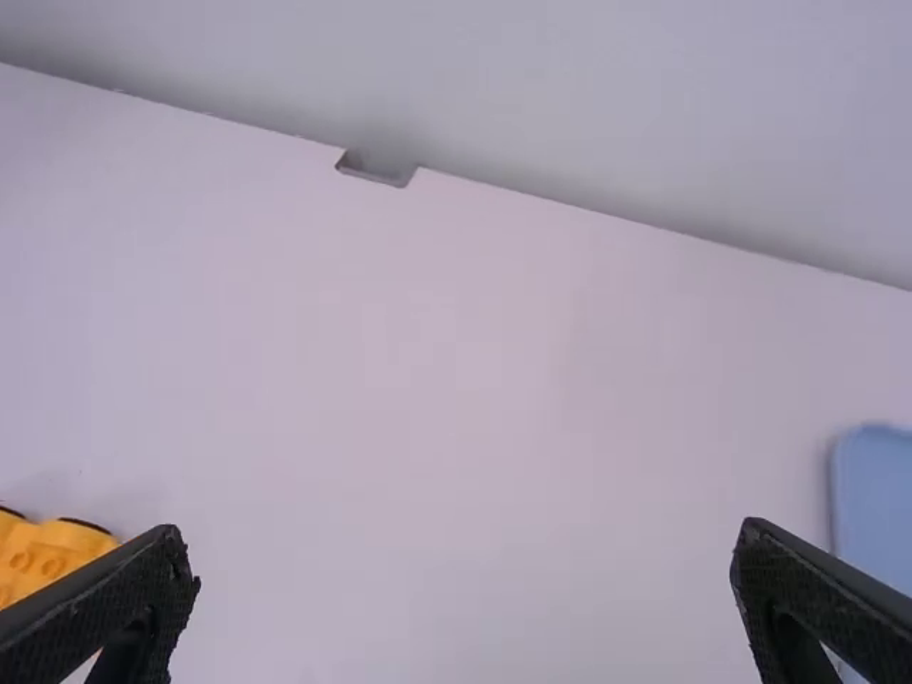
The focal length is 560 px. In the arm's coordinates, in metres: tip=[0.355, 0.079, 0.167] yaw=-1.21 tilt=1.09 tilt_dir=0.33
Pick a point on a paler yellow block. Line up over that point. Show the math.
Paler yellow block: at (39, 552)
Going straight down, the gripper lands at: (443, 682)
Gap right in the picture ≈ -0.192 m
Gap up in the picture ≈ 0.050 m
Picture right, in the arm's axes = (cos(yaw), sin(yaw)) = (cos(-1.21), sin(-1.21)) = (0.353, -0.936)
Picture up, in the arm's axes = (-sin(yaw), cos(yaw)) = (0.936, 0.353)
Move = gap right · picture right + gap up · picture up = -0.192 · (0.353, -0.936) + 0.050 · (0.936, 0.353) = (-0.021, 0.197) m
Target = tip + move = (0.355, 0.079) + (-0.021, 0.197) = (0.334, 0.276) m
Distance to move = √((-0.021)² + 0.197²) = 0.198 m
Lined up before the move (within 0.02 m)? 0.198 ≥ 0.02, so no
